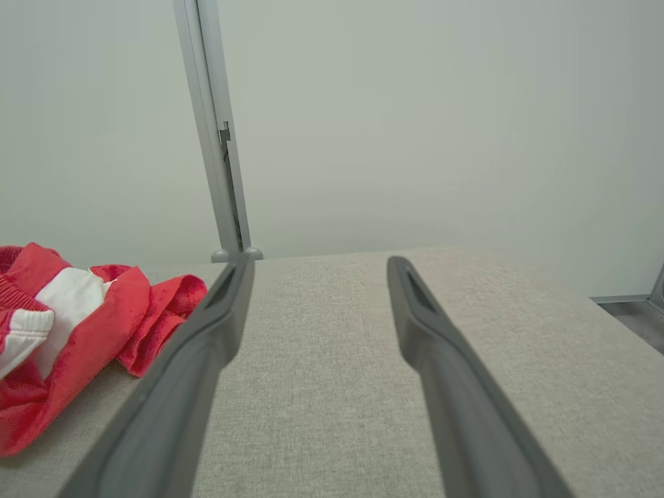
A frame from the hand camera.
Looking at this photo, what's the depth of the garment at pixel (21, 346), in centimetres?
It's roughly 18.7cm from the lens.
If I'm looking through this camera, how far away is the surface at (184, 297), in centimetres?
Depth: 28.8cm.
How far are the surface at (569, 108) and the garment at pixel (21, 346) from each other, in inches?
I get 32.1in.
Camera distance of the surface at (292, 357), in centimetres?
It's 26.7cm away.
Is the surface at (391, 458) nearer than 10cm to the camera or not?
no
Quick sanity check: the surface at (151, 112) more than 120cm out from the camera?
no
